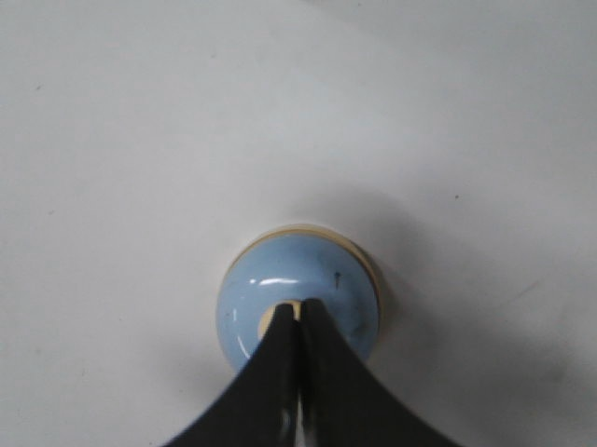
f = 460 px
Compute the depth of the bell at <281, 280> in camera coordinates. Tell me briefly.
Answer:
The range from the camera to the bell at <281, 280> is 15.1 cm.
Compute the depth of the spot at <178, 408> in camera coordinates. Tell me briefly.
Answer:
The range from the camera to the spot at <178, 408> is 19.4 cm.
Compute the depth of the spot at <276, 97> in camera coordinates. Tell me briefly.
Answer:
The range from the camera to the spot at <276, 97> is 19.0 cm.
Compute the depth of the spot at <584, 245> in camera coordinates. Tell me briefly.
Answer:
The range from the camera to the spot at <584, 245> is 18.0 cm.
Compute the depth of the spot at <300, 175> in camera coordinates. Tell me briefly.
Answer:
The range from the camera to the spot at <300, 175> is 18.9 cm.
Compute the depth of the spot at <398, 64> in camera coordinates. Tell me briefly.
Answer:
The range from the camera to the spot at <398, 64> is 18.5 cm.
